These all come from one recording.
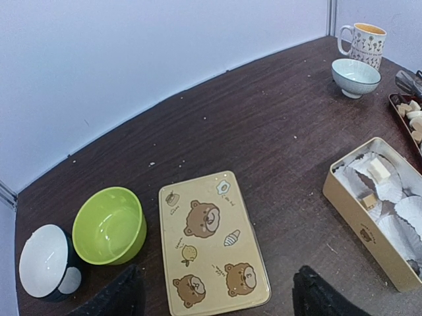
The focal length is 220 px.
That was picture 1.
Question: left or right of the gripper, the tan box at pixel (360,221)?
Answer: right

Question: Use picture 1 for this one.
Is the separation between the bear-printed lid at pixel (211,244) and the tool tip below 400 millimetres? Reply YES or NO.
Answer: YES

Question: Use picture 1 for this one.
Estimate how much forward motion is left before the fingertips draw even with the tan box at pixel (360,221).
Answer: 112 millimetres

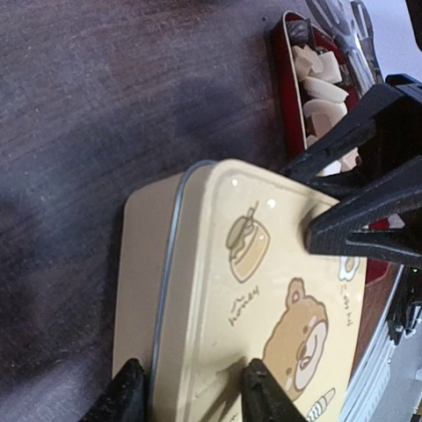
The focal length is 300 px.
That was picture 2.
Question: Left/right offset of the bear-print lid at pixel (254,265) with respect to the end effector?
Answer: 19 millimetres to the right

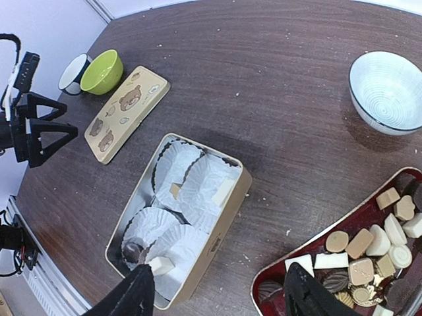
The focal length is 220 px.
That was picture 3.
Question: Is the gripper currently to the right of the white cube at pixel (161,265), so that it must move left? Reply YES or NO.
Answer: YES

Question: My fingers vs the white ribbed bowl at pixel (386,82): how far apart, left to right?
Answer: 218 millimetres to the right

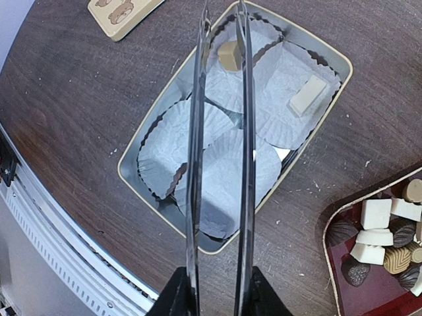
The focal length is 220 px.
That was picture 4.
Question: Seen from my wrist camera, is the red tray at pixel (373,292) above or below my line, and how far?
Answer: 116 millimetres down

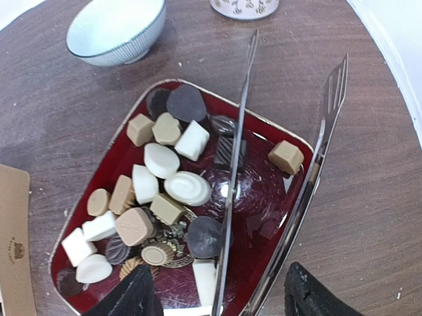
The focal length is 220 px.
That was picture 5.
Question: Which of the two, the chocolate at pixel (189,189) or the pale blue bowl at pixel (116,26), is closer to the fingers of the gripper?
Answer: the chocolate

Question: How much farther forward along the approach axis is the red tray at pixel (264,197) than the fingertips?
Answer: 87 millimetres

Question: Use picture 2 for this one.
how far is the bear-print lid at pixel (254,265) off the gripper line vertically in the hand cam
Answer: 34 millimetres up

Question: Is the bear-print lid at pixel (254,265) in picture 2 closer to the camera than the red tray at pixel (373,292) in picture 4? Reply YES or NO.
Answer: YES

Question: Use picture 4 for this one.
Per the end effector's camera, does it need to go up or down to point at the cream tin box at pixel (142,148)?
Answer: up

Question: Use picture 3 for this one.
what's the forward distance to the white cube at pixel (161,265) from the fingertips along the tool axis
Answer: 109 millimetres

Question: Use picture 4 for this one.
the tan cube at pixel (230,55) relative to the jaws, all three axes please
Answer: 12 millimetres to the right, 95 millimetres up, 142 millimetres forward

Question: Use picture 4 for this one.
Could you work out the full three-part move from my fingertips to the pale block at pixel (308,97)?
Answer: 76 millimetres to the right, 63 millimetres up, 114 millimetres forward

